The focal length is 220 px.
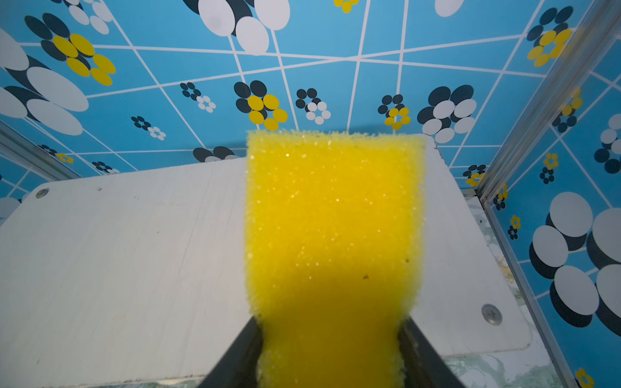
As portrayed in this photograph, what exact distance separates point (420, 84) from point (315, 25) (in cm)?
21.9

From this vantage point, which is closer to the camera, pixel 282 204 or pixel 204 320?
pixel 282 204

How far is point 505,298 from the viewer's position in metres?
0.15

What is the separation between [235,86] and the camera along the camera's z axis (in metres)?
0.44

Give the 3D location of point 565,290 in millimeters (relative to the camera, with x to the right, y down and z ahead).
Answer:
(456, 186, 416)

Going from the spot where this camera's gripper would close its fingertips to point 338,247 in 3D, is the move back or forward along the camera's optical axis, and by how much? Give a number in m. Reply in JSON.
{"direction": "back", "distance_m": 0.019}

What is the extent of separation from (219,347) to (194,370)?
18 millimetres

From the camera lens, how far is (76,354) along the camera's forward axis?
0.16 meters

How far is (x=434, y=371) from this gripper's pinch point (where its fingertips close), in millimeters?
46

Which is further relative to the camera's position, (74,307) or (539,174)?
(539,174)

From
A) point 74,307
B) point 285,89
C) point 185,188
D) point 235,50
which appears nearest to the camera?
point 74,307

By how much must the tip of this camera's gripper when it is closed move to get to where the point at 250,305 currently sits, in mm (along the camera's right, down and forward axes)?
(-51, 24, 53)

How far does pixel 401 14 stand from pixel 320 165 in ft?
1.25

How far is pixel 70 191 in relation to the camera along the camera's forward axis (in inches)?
10.45

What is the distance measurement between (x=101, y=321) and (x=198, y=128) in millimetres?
434

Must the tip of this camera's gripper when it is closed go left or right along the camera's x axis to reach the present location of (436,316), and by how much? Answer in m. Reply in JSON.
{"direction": "right", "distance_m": 0.075}

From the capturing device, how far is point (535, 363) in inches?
15.19

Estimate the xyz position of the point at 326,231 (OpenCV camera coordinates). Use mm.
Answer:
(0, 14, 76)

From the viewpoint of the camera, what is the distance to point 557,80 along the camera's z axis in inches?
15.21

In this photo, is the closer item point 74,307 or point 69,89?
point 74,307

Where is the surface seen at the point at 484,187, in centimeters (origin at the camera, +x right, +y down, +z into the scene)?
(43.3, -0.1, 60.2)

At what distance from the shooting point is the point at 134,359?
6.13 inches

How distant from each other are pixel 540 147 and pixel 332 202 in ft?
1.95

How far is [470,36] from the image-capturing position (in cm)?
35.8

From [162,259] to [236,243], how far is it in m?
0.07

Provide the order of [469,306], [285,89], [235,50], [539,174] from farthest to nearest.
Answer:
[539,174]
[285,89]
[235,50]
[469,306]

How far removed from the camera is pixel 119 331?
0.550 ft
